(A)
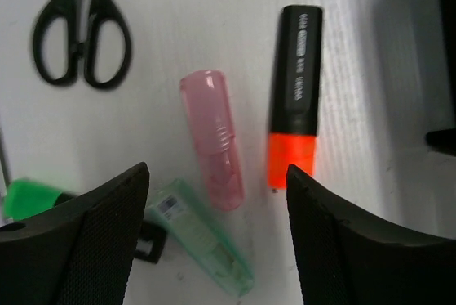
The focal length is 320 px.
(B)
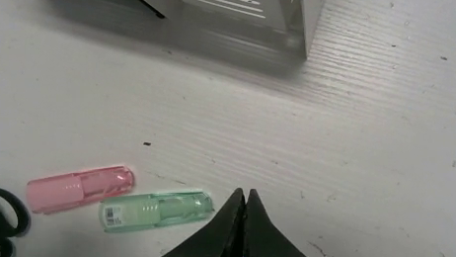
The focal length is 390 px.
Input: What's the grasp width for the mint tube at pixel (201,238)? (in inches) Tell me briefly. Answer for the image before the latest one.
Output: Looks like 1.0 inches.
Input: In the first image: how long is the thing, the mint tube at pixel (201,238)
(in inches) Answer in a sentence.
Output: I'd guess 3.5 inches.
